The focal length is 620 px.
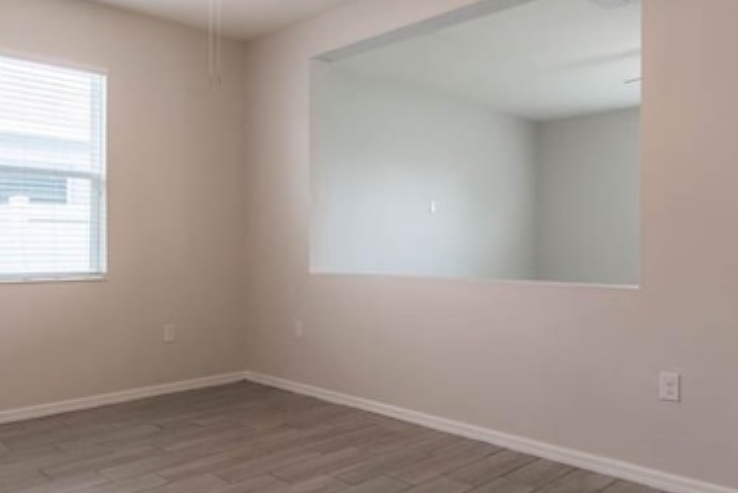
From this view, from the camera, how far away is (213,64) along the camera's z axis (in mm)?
4665

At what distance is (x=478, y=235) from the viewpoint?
730 centimetres

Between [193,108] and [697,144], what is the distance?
3294 millimetres

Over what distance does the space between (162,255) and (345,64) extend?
2.43m

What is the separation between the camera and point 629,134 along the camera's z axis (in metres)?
7.43

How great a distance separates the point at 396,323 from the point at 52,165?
2.40 m

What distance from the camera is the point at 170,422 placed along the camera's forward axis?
11.8 ft

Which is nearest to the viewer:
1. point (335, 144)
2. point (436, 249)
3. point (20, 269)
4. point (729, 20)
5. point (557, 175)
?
point (729, 20)

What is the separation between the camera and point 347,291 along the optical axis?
4.15 meters

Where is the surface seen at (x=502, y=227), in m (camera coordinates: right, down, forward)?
(1.59, -0.22, 7.67)

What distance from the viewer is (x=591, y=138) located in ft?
25.6

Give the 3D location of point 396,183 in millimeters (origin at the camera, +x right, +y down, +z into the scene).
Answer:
(259, -618, 6195)

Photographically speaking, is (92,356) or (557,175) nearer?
(92,356)

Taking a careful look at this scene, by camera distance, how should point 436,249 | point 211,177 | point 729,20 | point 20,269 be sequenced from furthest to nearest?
point 436,249 > point 211,177 > point 20,269 > point 729,20

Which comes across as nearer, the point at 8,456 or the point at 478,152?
the point at 8,456

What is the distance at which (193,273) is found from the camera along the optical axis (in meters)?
4.53

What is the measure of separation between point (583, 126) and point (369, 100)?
326 cm

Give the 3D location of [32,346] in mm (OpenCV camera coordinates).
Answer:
(-2092, 624, 3672)

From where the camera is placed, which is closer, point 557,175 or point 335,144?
point 335,144

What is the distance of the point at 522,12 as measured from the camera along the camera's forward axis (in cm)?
428

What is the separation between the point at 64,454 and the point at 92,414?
0.77 metres

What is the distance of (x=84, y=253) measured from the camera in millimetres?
3969

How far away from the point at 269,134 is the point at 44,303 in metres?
2.00
